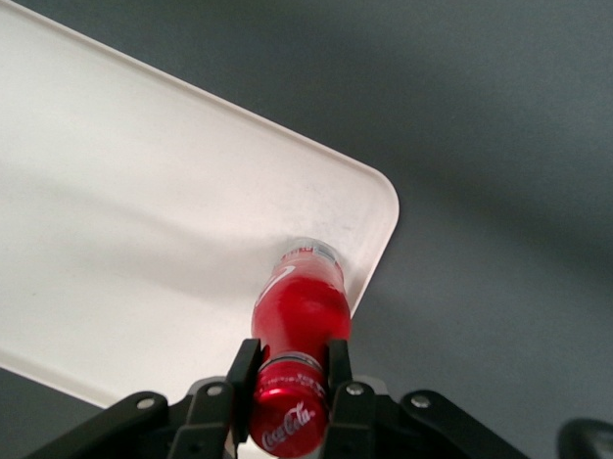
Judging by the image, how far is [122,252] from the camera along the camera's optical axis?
300 millimetres

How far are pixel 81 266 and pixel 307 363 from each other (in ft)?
0.811

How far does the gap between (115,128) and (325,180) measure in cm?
16.6

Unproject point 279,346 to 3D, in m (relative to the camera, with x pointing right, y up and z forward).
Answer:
(-0.010, -0.045, 0.146)

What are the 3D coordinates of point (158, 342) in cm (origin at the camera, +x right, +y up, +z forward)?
(-12.1, -9.2, 30.8)

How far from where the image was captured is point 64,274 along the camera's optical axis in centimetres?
30.1

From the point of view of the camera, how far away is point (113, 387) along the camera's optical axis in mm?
311

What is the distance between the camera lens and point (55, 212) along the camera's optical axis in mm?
296

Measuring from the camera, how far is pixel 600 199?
302mm

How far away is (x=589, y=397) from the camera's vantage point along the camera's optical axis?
319 millimetres

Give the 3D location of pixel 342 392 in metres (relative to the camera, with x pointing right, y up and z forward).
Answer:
(0.010, -0.047, 0.107)

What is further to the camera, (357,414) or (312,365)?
(312,365)

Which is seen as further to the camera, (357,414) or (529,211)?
(529,211)

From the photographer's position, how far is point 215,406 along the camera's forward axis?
103 mm

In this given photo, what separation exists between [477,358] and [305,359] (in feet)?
0.791

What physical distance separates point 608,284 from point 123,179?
0.405 meters

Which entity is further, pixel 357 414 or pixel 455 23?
pixel 455 23

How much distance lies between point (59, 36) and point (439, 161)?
0.995 ft

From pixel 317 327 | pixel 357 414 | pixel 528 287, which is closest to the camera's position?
pixel 357 414

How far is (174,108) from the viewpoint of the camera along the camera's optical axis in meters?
0.289

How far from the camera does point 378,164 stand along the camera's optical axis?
0.972ft

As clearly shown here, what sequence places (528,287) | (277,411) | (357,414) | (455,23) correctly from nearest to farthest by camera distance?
(357,414) < (277,411) < (455,23) < (528,287)

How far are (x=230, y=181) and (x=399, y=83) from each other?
15.1 cm
